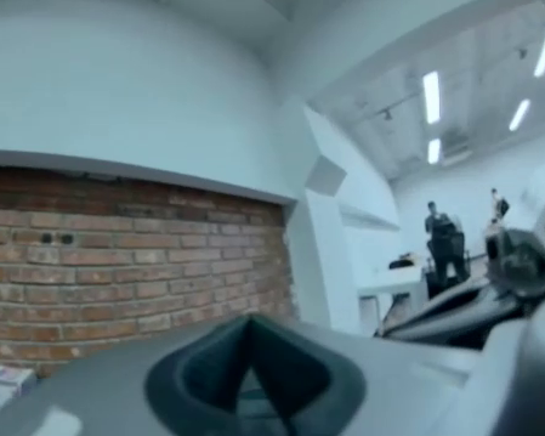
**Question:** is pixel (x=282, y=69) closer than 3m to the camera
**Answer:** Yes

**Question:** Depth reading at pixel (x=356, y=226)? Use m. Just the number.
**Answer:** 2.15

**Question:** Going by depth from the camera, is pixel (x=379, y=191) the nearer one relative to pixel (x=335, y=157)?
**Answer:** No

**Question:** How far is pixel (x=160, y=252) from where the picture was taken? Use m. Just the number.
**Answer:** 0.58

